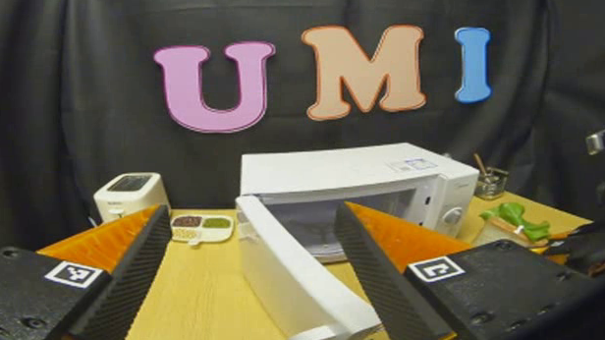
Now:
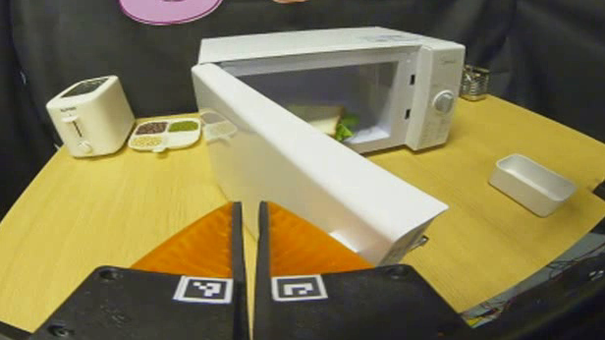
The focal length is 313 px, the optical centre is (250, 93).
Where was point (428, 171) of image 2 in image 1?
hidden
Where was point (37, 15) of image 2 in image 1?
[88, 104]
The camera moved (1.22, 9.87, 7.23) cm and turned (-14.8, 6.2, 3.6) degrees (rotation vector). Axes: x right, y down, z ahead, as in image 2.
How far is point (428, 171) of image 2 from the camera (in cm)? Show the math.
Same point in image 1: hidden, so can't triangulate
Depth ≈ 44.1 cm
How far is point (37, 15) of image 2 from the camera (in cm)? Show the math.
Same point in image 1: (88, 104)
Lens distortion: too large to triangulate
Depth ≈ 65.6 cm
